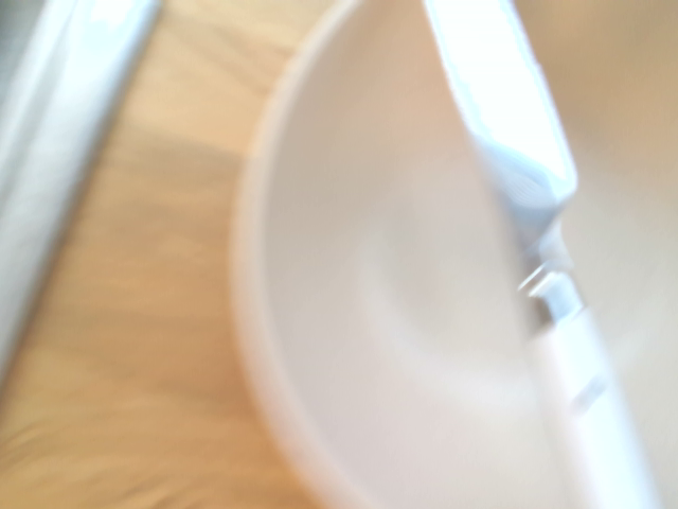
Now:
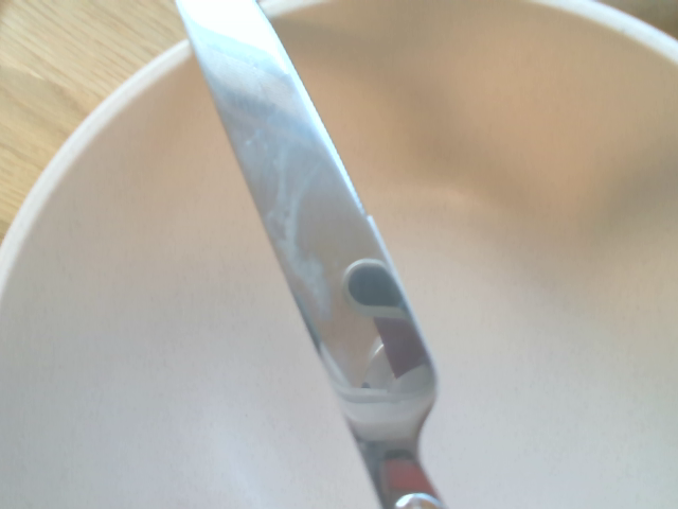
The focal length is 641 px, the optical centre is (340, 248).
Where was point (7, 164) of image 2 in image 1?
[175, 93]
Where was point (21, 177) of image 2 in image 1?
[187, 103]
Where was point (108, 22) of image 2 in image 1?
out of view
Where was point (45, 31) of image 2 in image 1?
out of view
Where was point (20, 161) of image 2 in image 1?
[186, 90]
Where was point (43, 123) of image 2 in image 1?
[204, 59]
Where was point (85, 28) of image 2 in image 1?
out of view
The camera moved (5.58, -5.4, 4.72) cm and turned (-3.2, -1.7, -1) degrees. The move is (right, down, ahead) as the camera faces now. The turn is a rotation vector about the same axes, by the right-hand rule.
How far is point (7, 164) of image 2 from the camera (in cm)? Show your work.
Match in image 1: (175, 93)
Lens distortion: small
Without the rotation = (175, 93) rotated by (3.2, 1.7, 1) degrees = (196, 53)
Disparity in x = 196 - 7 = 189 px
Pixels from centre = 196 - 340 = -144 px
Depth = (focal length * move right - pixels from centre * move ahead) / disparity = (641 * 5.58 - (-144) * 4.72) / 189 = (3576.78 - (-679.68)) / 189 = 4256.46 / 189 = 22.5 cm
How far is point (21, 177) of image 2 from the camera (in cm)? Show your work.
Match in image 1: (187, 103)
Lens distortion: small
Without the rotation = (187, 103) rotated by (3.2, 1.7, 1) degrees = (208, 63)
Disparity in x = 208 - 21 = 187 px
Pixels from centre = 208 - 340 = -132 px
Depth = (focal length * move right - pixels from centre * move ahead) / disparity = (641 * 5.58 - (-132) * 4.72) / 187 = (3576.78 - (-623.04)) / 187 = 4199.82 / 187 = 22.5 cm
